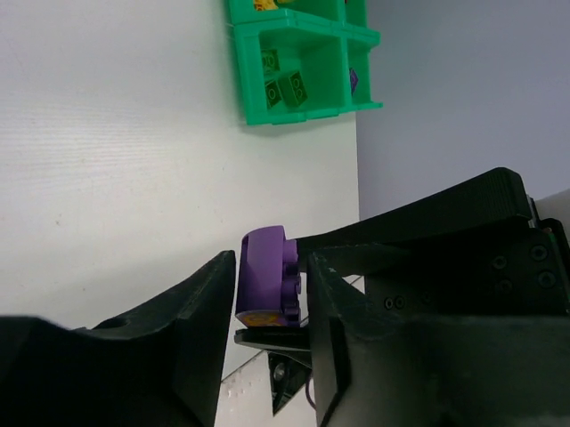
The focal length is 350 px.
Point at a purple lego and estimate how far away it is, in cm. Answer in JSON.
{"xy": [270, 277], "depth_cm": 12.2}
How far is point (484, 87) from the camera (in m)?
0.627
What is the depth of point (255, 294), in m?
0.122
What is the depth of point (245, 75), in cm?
42.8
